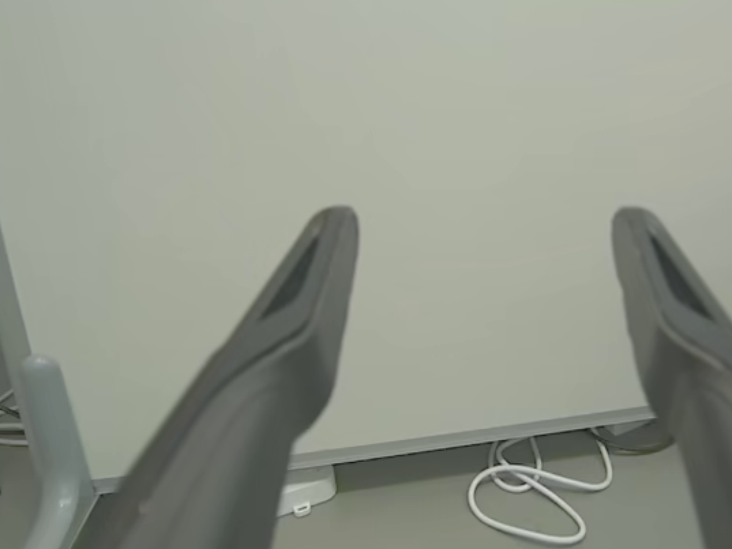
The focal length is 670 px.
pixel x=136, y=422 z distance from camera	84.2cm.
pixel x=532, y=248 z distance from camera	74.5cm.
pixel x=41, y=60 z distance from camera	67.0cm.
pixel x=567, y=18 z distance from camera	63.4cm.
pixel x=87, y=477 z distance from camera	87.0cm.
